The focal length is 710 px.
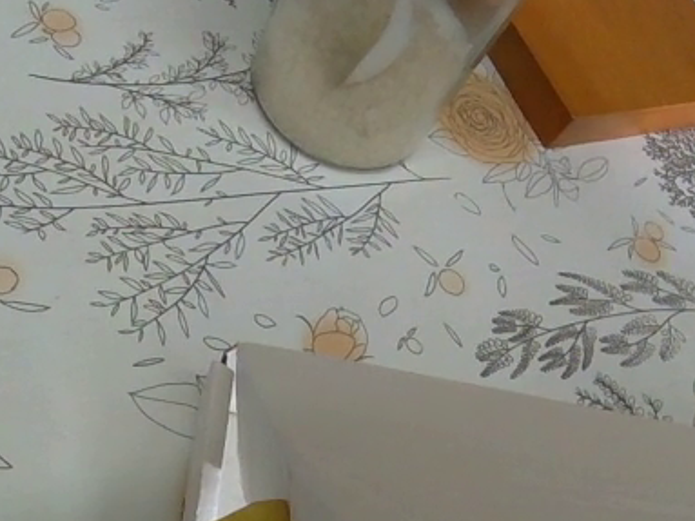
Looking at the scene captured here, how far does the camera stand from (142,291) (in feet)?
0.606

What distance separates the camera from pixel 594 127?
0.279 meters

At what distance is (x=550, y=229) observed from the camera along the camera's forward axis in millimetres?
257

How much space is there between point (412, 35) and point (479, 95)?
0.099m

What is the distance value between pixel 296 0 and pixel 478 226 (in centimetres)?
9.5

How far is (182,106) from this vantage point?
0.221 m

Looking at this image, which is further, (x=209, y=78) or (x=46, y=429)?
(x=209, y=78)

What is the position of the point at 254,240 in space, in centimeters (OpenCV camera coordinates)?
(-2.7, -0.6, 20.6)

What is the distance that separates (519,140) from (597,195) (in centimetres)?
3.6

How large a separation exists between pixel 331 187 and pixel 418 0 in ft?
0.224

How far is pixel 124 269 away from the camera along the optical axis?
0.186 metres

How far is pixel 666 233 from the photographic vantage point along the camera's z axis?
280 millimetres

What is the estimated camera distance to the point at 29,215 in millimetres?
183

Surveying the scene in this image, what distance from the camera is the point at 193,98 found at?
224 millimetres

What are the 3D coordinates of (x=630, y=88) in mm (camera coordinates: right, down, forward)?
(110, -67, 288)

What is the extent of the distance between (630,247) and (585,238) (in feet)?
0.066

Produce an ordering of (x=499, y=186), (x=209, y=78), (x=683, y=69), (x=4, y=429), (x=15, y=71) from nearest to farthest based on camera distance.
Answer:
(x=4, y=429)
(x=15, y=71)
(x=209, y=78)
(x=499, y=186)
(x=683, y=69)

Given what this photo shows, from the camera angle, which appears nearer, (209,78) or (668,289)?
(209,78)

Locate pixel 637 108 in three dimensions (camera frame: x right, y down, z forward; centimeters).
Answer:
(11.1, -5.8, 28.3)

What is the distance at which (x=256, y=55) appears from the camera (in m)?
0.230

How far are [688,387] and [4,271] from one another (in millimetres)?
216

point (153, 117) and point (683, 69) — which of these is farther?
point (683, 69)

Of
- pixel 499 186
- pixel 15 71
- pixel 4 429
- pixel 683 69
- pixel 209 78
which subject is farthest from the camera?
pixel 683 69
